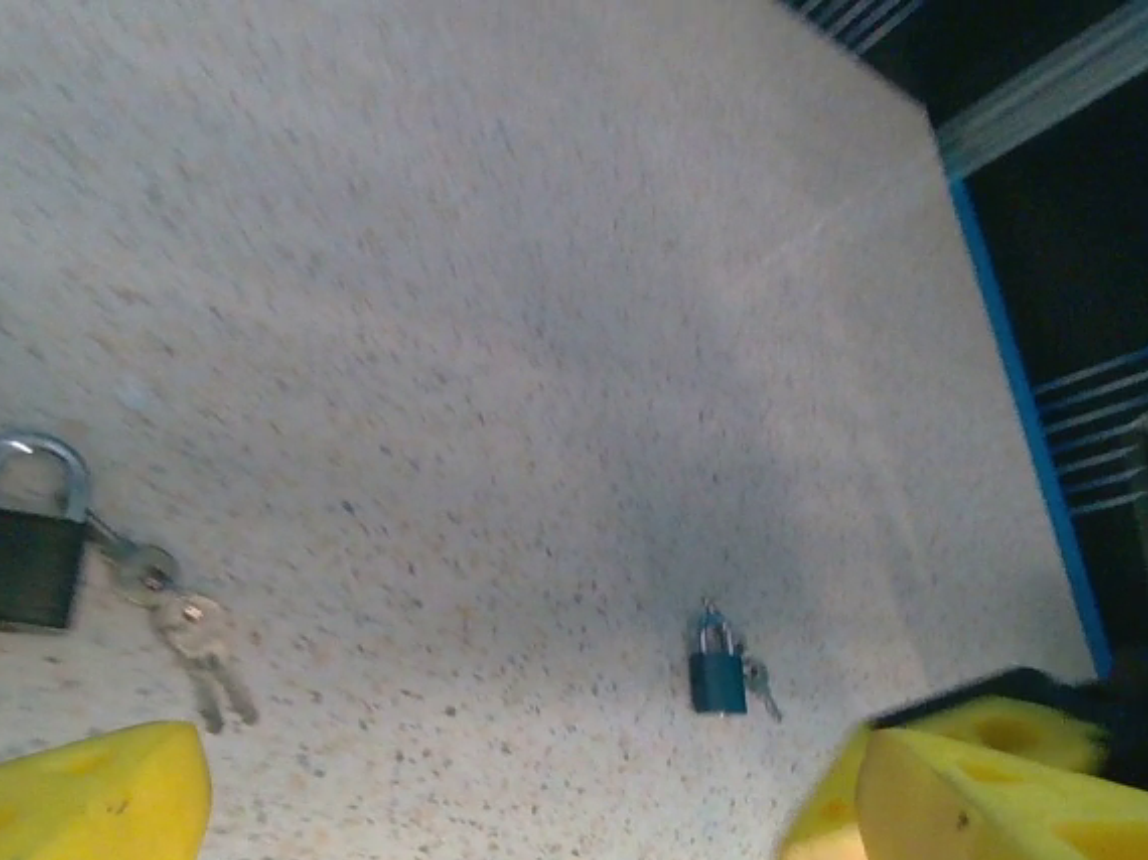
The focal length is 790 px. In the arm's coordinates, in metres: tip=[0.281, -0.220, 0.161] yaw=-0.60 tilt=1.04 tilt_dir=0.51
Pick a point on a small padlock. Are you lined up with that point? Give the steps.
Small padlock: pixel (718, 693)
Where the gripper would land if it went straight down: (184, 795)
Gap right in the image ≈ 0.199 m
Gap up in the image ≈ 0.043 m
Image right, in the arm's axes = (cos(yaw), sin(yaw)) = (cos(-0.60), sin(-0.60)) = (0.825, -0.565)
Image up, in the arm's axes = (-sin(yaw), cos(yaw)) = (0.565, 0.825)
Move = gap right × image right + gap up × image up = 0.199 × (0.825, -0.565) + 0.043 × (0.565, 0.825) = (0.188, -0.077) m
Goal = tip + move = (0.281, -0.220) + (0.188, -0.077) = (0.469, -0.297) m
Distance to move = √(0.188² + (-0.077)²) = 0.203 m
Lined up (within 0.02 m)? 0.203 ≥ 0.02, so no
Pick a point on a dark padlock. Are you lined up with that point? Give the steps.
Dark padlock: pixel (7, 564)
Where the gripper would land if it went straight down: (184, 795)
Gap right in the image ≈ -0.053 m
Gap up in the image ≈ 0.050 m
Image right, in the arm's axes = (cos(yaw), sin(yaw)) = (cos(-0.60), sin(-0.60)) = (0.825, -0.565)
Image up, in the arm's axes = (-sin(yaw), cos(yaw)) = (0.565, 0.825)
Move = gap right × image right + gap up × image up = -0.053 × (0.825, -0.565) + 0.050 × (0.565, 0.825) = (-0.015, 0.071) m
Goal = tip + move = (0.281, -0.220) + (-0.015, 0.071) = (0.266, -0.149) m
Distance to move = √((-0.015)² + 0.071²) = 0.073 m
Lined up (within 0.02 m)? 0.073 ≥ 0.02, so no
